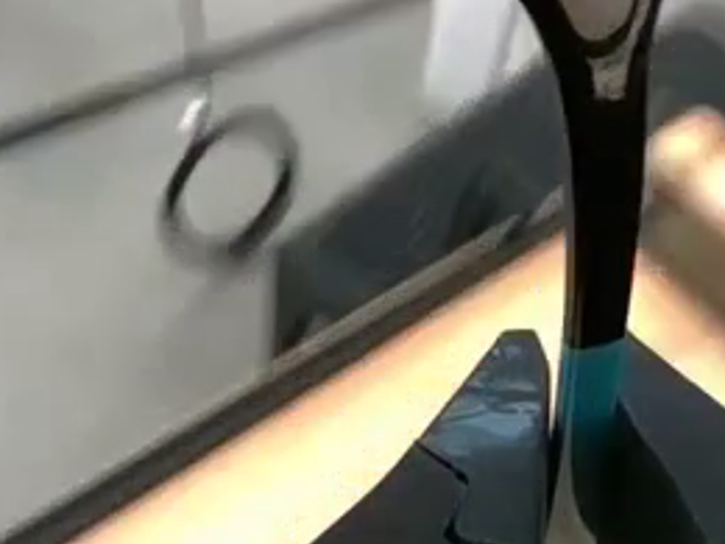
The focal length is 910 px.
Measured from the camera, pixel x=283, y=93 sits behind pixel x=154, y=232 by 32 cm.
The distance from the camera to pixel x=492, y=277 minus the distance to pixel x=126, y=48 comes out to -140 cm.
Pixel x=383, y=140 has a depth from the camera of 202 cm.
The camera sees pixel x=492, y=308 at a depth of 67 cm.
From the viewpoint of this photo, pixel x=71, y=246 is 171 cm away.
